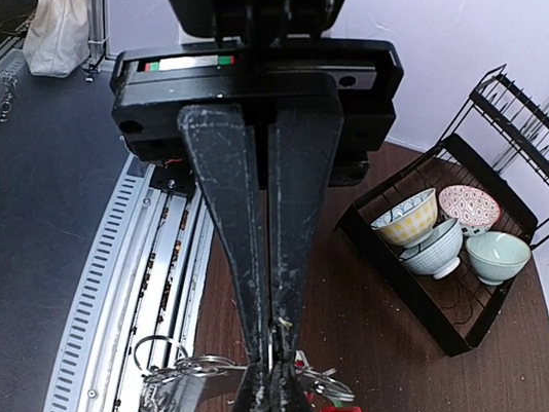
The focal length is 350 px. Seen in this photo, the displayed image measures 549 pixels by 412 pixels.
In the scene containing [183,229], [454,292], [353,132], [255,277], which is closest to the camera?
[255,277]

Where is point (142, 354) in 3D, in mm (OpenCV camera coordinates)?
(-155, 178, 369)

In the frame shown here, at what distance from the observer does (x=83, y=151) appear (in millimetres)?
497

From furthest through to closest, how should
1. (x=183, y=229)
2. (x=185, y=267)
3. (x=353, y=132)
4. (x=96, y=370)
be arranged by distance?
(x=183, y=229) > (x=185, y=267) > (x=96, y=370) > (x=353, y=132)

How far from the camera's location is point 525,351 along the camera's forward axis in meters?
0.498

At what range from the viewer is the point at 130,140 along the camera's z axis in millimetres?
108

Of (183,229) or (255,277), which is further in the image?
(183,229)

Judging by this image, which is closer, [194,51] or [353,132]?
[194,51]

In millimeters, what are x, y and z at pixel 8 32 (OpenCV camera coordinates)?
(-1827, -1174, 1700)

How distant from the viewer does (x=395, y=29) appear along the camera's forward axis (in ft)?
1.868

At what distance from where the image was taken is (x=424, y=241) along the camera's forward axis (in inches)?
20.39

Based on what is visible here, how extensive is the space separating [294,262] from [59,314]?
39.6 cm

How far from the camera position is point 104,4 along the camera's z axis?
0.539 meters

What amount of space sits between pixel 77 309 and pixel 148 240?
0.135 meters

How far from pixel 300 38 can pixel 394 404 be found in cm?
46.9

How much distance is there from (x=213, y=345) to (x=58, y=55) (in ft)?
1.851

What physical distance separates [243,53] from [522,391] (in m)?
0.684

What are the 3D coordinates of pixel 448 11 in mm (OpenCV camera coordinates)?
(326, -355, 522)

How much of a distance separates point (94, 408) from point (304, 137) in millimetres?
395

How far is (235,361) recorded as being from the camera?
395 mm

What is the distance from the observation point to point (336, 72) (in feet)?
0.352

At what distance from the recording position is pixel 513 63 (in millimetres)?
579
